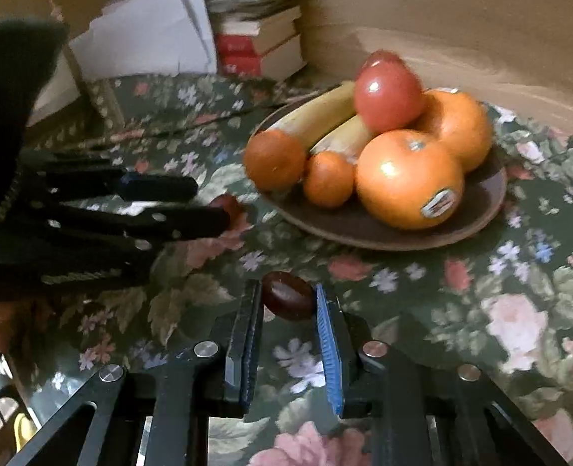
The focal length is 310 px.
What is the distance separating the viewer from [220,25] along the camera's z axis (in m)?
0.31

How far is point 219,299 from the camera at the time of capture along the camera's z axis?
0.530 feet

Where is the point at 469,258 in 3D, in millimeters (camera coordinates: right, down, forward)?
(108, 16, 161)

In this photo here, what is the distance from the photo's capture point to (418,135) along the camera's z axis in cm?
15.9

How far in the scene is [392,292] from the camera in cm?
15.2

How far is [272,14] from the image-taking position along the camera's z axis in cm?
29.8

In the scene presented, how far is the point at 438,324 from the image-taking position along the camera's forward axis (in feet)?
0.45

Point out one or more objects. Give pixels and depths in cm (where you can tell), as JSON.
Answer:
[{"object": "floral cloth", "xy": [570, 334]}, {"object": "dark oval fruit", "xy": [288, 294], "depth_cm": 11.7}]

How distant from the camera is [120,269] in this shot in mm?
105

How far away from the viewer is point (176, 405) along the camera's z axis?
58mm

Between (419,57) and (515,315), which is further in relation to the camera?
(419,57)

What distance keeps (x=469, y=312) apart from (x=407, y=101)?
12.4cm

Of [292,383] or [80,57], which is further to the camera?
[80,57]

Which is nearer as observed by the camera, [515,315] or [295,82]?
[515,315]

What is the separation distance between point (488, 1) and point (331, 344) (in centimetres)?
36.3

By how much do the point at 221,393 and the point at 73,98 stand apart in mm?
415

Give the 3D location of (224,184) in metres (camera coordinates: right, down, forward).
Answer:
(-0.047, -0.037, 0.232)

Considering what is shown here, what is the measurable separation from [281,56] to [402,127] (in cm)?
24.7
